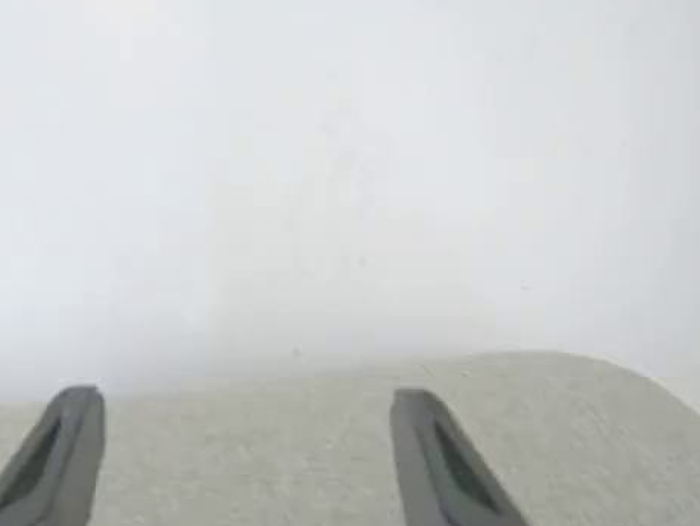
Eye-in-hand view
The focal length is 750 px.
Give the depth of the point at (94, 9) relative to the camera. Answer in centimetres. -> 37.3 centimetres
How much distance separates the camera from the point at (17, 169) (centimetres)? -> 40.6 centimetres
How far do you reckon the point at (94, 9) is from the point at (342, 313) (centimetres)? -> 24.6 centimetres
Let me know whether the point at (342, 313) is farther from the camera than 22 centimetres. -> Yes
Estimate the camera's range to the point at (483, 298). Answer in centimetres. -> 52.9 centimetres
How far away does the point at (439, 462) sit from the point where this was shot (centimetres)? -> 9.2 centimetres
